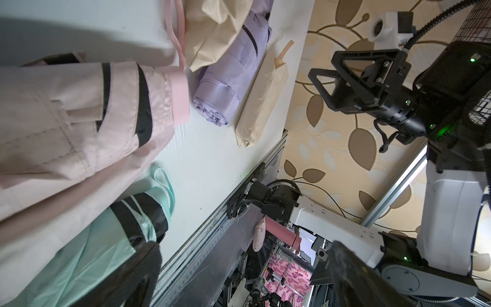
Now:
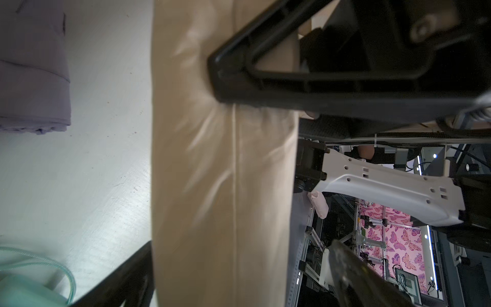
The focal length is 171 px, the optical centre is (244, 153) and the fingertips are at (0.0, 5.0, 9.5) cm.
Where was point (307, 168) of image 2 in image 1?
[288, 198]
